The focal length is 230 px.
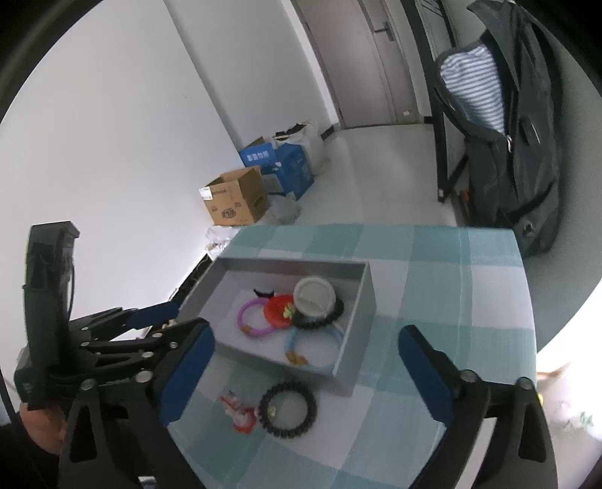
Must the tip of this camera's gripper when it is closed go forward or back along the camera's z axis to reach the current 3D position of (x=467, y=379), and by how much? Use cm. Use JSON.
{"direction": "back", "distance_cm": 7.0}

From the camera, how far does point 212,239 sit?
1077 millimetres

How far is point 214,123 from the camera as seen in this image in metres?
1.016

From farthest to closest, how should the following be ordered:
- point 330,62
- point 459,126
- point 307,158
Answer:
point 330,62, point 307,158, point 459,126

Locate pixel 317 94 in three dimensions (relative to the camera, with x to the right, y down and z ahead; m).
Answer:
(0.101, -1.633, 1.852)

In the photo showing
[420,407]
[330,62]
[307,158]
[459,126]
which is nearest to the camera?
[420,407]

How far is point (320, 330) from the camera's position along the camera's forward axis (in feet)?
0.712

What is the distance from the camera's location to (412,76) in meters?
1.419

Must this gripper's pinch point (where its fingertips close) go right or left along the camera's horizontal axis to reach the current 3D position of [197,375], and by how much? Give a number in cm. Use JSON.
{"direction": "left", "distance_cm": 4.7}

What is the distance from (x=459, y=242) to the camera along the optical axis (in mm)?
233

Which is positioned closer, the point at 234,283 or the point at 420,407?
the point at 420,407

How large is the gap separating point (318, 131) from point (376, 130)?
83.8cm

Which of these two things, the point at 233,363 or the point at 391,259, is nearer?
the point at 233,363

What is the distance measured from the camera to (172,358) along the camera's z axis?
0.072 meters

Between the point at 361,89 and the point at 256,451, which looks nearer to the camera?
the point at 256,451

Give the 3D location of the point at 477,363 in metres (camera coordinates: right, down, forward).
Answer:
(0.140, 0.085, 0.139)

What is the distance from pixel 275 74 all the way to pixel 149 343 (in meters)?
1.925

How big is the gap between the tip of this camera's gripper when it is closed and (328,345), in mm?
87

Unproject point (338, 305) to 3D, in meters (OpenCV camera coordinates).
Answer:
(0.028, 0.042, 0.212)

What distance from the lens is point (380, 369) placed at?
6.84 inches

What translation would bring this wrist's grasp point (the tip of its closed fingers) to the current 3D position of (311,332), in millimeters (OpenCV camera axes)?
(3, 33, 89)

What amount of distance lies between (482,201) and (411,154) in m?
1.291

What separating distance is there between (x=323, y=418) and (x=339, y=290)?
0.118 m

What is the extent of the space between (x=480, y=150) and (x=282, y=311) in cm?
35.7

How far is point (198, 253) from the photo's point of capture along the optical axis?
1.085 m

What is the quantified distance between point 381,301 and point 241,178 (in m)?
0.855

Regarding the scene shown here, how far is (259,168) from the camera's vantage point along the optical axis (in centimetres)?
100.4
